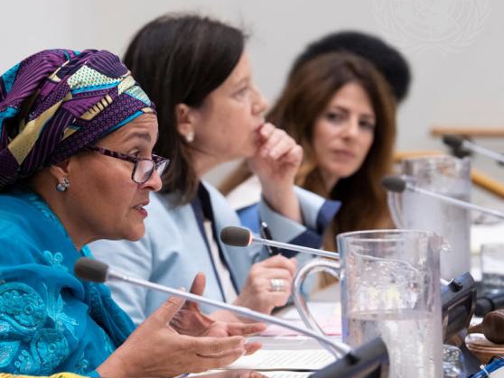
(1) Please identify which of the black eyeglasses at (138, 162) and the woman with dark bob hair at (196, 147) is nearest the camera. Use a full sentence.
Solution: Of the woman with dark bob hair at (196, 147) and the black eyeglasses at (138, 162), the one nearer the lens is the black eyeglasses.
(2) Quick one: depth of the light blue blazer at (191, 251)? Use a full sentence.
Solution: Along the camera's viewing axis, the light blue blazer at (191, 251) is 8.7 ft out.
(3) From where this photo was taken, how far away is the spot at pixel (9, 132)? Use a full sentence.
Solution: From the viewpoint of this photo, the spot at pixel (9, 132) is 6.8 ft away.
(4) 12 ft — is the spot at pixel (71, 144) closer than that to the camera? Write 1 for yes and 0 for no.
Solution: 1
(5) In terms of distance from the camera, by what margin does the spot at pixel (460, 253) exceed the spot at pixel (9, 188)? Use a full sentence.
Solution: The depth of the spot at pixel (460, 253) exceeds that of the spot at pixel (9, 188) by 1.7 ft.
